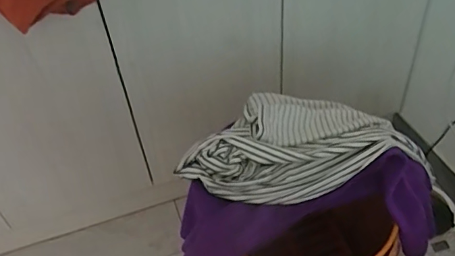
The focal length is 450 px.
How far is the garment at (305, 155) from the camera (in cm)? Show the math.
Opposite edges: (174, 170), (432, 170)
Real size ≈ 42.2 cm
Size in pixels = 432 - 174 = 258 px
Distance from the camera = focal length × real size / size in pixels = 450 × 42.2 / 258 = 73.6 cm
